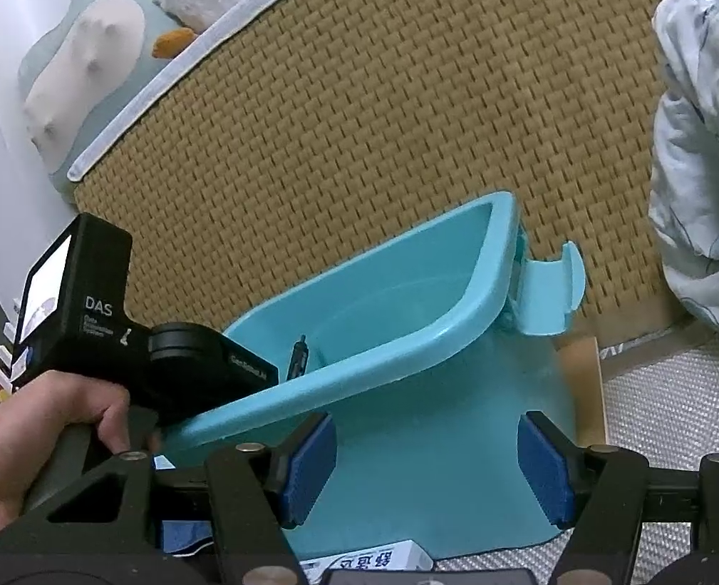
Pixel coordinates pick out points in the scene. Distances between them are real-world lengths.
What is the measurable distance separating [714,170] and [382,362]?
0.22m

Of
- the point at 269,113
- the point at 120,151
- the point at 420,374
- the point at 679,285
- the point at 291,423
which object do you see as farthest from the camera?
the point at 120,151

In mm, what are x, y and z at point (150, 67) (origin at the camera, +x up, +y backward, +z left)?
(270, -571, 260)

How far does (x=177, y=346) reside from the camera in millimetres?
260

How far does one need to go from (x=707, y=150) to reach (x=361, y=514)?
28.3 centimetres

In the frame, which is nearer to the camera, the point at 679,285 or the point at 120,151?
the point at 679,285

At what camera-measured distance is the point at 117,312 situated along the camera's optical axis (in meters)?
0.26

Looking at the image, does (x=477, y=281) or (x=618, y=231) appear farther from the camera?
(x=618, y=231)

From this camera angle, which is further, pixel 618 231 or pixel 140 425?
pixel 618 231

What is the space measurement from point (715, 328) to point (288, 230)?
1.247ft

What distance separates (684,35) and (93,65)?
0.65 metres

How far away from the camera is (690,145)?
250 millimetres

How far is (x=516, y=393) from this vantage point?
229mm

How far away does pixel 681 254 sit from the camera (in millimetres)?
290

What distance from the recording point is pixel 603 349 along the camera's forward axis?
0.39 m

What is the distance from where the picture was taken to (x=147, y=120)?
531 millimetres

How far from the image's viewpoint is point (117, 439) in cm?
23.3

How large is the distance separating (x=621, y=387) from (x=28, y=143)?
2.771 ft

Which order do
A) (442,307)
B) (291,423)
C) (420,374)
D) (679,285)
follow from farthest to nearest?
(442,307) > (679,285) > (291,423) > (420,374)

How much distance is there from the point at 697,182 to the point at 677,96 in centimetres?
5.1

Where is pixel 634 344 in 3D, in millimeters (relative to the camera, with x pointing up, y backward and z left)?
(-39, -367, -209)

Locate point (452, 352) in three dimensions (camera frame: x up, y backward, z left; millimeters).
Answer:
(-22, -195, -34)

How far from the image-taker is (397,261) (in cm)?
37.3
